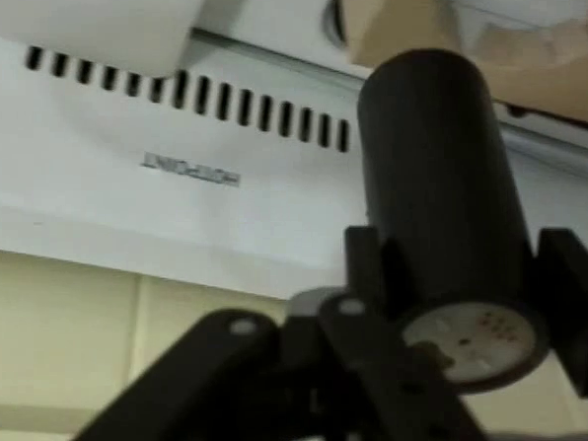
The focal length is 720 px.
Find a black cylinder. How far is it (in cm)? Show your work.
Location: (442, 201)
Opposite edges: (366, 191), (510, 173)
Span in pixels = sqrt((510 - 366)**2 + (191 - 173)**2) = 145 px
Real span ~ 3.6 cm
Distance = focal length * real span / span in pixels = 720 * 3.6 / 145 = 17.9 cm
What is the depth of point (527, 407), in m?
0.39
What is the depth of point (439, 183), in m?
0.17
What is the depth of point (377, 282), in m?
0.14
